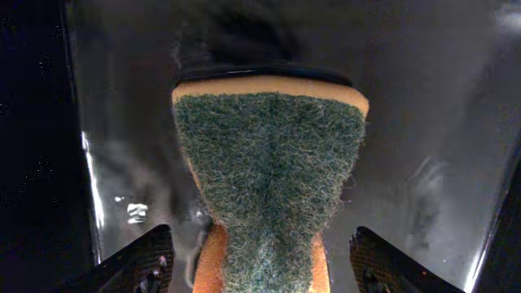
Identify whether the end effector should move up or down in the wrist image to point at the sponge @ (269,179). up
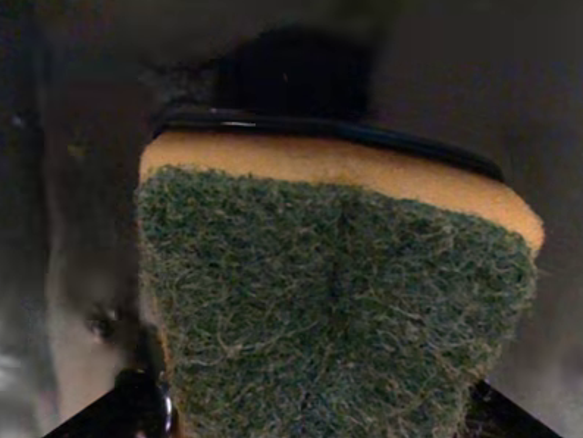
Identify whether the end effector should move up or down in the wrist image to point at the sponge @ (332,352). up
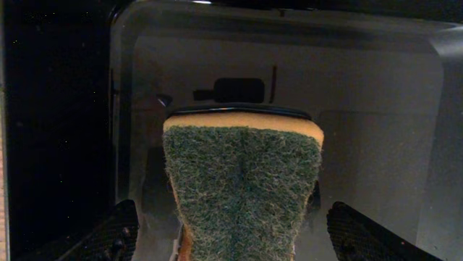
Identify whether the end effector should move up or down in the wrist image to point at the green-faced yellow sponge @ (242,180). up
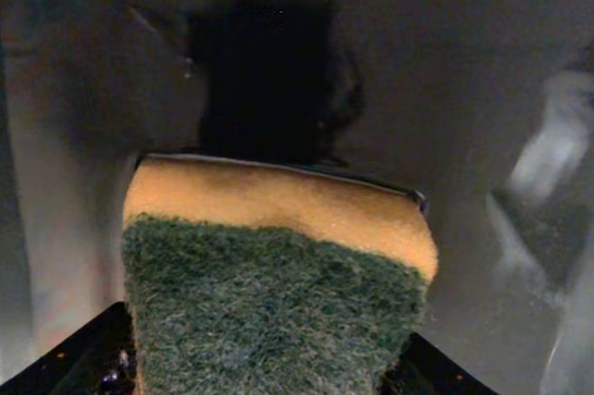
Identify whether the end effector should move up or down in the wrist image to point at the sponge @ (269,271). up
